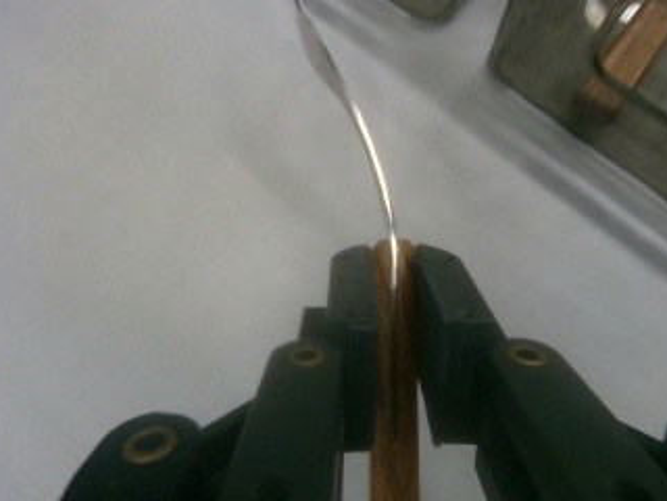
nearer of the spot at pixel column 65, row 84 and the spot at pixel column 432, row 243:
the spot at pixel column 432, row 243
the spot at pixel column 259, row 207–the spot at pixel column 219, row 303 distance:
4 cm
the spot at pixel column 257, row 255 range from camera:
16 cm
the spot at pixel column 257, row 255–the spot at pixel column 432, row 243 distance:
6 cm
